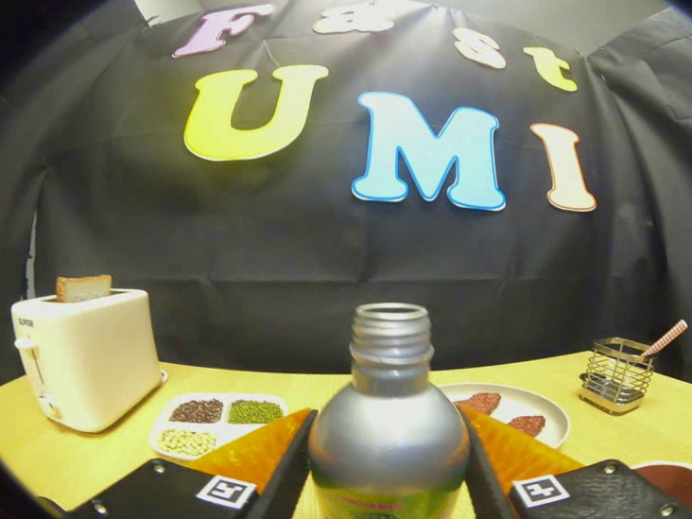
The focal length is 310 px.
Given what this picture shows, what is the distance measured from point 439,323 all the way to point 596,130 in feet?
2.512

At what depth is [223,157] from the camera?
1.734 feet

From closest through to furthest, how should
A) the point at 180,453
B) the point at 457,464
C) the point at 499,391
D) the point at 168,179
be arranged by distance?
1. the point at 457,464
2. the point at 180,453
3. the point at 499,391
4. the point at 168,179

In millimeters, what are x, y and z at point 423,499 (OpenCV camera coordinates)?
(24, 97, 75)

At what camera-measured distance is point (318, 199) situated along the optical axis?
1.761 ft

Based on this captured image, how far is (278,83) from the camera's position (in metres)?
0.542

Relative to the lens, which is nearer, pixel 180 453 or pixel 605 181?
pixel 180 453

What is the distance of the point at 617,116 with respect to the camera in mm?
550

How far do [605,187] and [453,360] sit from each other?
0.649 metres

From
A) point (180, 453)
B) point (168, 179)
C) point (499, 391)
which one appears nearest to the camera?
point (180, 453)

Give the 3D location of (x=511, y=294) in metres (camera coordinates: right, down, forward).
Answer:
(0.327, 0.075, 0.549)

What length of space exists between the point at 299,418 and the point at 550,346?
651 mm

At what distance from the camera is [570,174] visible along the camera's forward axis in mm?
566

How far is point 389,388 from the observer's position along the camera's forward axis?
3.73 inches

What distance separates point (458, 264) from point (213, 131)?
0.565 metres

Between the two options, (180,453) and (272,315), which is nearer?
(180,453)

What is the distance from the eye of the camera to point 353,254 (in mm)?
536

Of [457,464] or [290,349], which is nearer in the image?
[457,464]

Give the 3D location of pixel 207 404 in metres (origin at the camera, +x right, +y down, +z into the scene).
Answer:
(-0.183, 0.199, 0.323)

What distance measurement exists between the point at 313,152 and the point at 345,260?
23.6 centimetres

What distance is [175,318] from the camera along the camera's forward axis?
1.692 feet

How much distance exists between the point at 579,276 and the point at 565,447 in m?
0.502

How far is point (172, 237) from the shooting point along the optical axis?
51.9 cm
